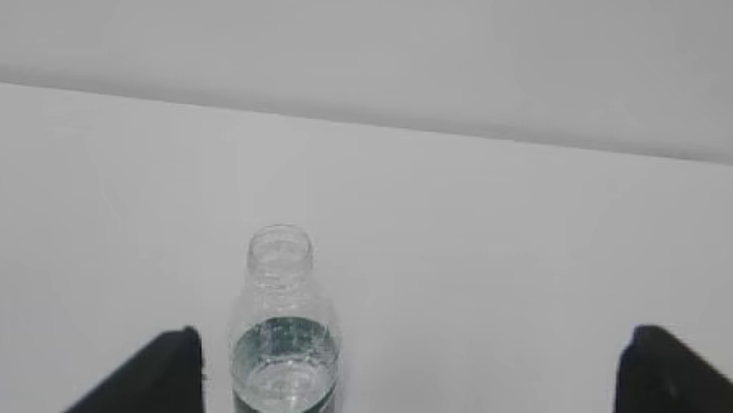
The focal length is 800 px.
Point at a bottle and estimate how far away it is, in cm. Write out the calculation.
Pixel: (285, 343)
Opposite edges: (231, 350), (338, 350)
Span in pixels = 338 - 231 = 107 px
Real span: about 5.4 cm
Depth = focal length * real span / span in pixels = 800 * 5.4 / 107 = 40.4 cm
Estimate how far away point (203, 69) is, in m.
0.68
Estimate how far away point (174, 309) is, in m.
0.54
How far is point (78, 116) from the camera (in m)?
0.66
